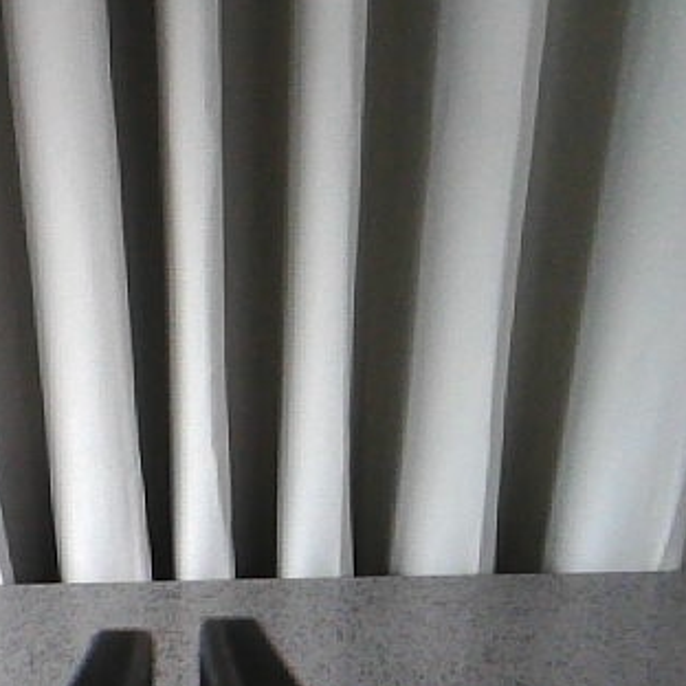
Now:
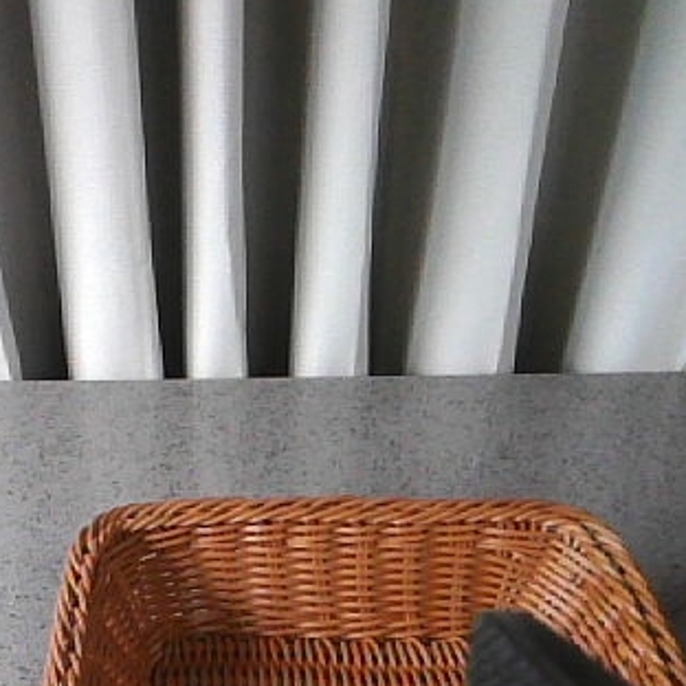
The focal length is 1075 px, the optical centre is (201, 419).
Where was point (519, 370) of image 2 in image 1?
[500, 570]
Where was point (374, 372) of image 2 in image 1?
[359, 572]
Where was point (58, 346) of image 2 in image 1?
[49, 547]
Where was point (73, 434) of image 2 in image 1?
[64, 639]
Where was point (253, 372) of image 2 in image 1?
[240, 573]
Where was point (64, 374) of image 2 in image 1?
[55, 577]
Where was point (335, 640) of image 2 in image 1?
out of view
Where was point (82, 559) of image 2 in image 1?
out of view
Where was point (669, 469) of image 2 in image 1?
[652, 670]
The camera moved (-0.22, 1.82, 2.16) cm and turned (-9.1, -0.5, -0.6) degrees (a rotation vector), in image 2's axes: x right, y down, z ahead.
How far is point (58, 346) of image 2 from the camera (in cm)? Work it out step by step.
Same point in image 1: (49, 547)
Lens distortion: small
Corrected for the turn = (49, 547) rotated by (9.1, 0.5, 0.6) degrees = (59, 374)
Parallax in y = 374 - 346 = 28 px
Pixels from centre = 374 - 419 = -45 px
Depth = (focal length * move down - pixels from centre * move ahead) / parallax = (1075 * 1.82 - (-45) * 2.16) / 28 = (1956.5 - (-97.2)) / 28 = 2053.7 / 28 = 73.3 cm
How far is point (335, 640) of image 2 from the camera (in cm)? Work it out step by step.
Same point in image 1: out of view, so can't triangulate
Depth ~ 50.6 cm
